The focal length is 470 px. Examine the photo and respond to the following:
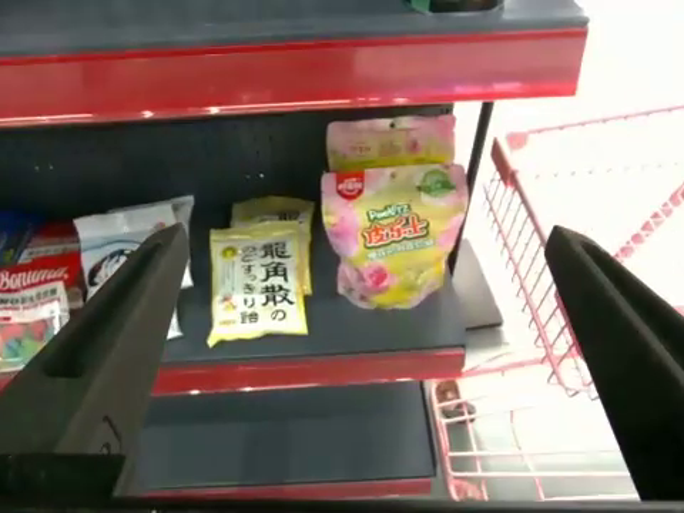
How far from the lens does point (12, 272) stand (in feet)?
2.066

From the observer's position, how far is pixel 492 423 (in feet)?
3.705

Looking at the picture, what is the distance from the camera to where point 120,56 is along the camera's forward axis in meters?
0.267

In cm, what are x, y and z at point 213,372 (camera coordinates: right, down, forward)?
(-16.8, 15.2, 59.7)

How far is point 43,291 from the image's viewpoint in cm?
60.9

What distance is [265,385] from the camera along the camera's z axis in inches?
23.81

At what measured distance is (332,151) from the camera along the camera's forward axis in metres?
0.586

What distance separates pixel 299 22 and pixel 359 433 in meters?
0.816

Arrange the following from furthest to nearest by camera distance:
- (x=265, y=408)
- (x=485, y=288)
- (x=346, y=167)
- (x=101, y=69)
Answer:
1. (x=485, y=288)
2. (x=265, y=408)
3. (x=346, y=167)
4. (x=101, y=69)

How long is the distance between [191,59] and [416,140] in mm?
365

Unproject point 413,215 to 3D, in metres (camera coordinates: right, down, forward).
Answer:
(0.083, -0.047, 0.550)

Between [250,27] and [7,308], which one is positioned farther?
[7,308]

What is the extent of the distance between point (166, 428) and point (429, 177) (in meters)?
0.732

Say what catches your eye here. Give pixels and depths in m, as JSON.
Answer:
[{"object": "pink bag", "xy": [391, 235], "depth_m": 0.562}]

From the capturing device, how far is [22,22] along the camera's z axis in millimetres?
290

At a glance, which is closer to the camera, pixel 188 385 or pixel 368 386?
pixel 188 385

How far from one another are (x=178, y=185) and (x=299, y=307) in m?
0.294

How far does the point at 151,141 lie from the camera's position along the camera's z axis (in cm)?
68.2
